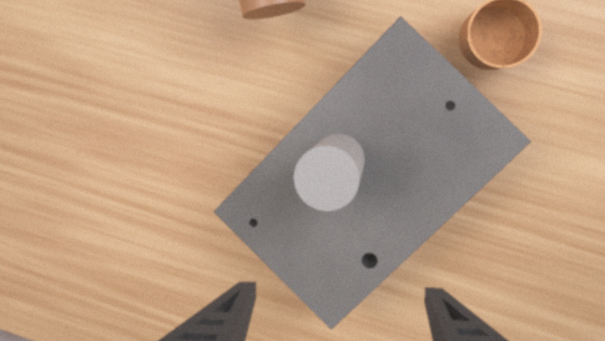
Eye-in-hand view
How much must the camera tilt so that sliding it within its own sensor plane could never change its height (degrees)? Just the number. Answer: 13
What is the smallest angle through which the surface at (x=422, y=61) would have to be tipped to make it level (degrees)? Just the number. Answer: 0
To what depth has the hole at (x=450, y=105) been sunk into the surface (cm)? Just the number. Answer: 0.6
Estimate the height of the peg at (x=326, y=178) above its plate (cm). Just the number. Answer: 5.0
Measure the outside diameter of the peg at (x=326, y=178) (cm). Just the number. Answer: 2.3
